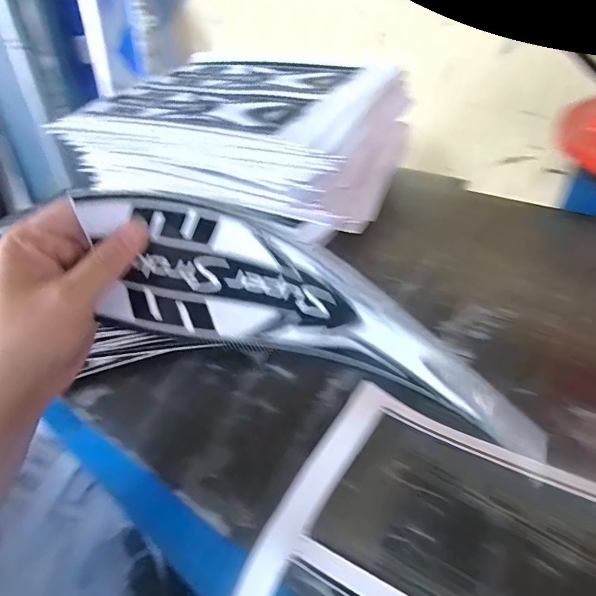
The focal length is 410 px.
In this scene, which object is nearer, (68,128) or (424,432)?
(424,432)

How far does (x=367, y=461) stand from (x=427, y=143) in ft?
2.886

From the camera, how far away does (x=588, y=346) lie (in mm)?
318

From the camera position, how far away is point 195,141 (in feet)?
1.302

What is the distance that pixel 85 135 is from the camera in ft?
1.502

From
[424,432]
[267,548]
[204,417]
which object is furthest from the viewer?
[204,417]

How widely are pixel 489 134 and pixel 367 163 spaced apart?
1.972 ft

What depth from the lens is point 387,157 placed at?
0.525 meters

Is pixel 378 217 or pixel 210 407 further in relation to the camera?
pixel 378 217

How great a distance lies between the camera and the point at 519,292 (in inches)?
14.33

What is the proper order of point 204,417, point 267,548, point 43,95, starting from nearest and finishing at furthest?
point 267,548, point 204,417, point 43,95

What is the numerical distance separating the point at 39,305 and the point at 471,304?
317mm

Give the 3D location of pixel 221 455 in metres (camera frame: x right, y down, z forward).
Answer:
(-0.051, 0.106, 0.278)

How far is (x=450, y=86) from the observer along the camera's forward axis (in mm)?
871

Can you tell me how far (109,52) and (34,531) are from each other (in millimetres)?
1334

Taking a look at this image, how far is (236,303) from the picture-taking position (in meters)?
0.248

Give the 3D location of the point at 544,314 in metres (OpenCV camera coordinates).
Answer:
(0.204, 0.013, 0.343)

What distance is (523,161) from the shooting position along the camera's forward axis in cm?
88.7

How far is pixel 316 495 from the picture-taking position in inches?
9.82

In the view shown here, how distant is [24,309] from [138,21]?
1267 millimetres

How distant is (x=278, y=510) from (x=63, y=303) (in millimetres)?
166

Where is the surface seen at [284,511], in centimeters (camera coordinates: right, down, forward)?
(-0.8, 12.4, 24.1)
